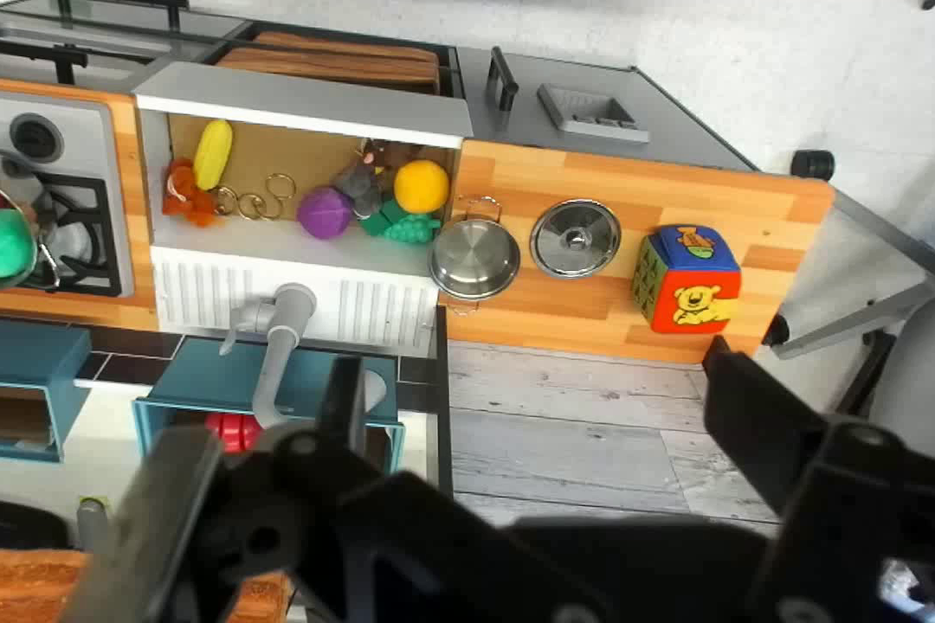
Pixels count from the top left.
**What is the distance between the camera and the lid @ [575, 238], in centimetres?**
It's about 67.8 centimetres away.

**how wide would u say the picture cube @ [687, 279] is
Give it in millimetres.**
My estimate is 113 millimetres.

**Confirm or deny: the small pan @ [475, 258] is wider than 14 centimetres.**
Nope

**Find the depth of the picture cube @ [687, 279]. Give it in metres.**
The picture cube @ [687, 279] sits about 0.622 metres away.

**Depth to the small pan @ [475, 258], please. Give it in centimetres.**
68.1 centimetres.

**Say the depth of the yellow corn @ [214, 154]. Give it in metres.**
I'd say 0.720 metres.

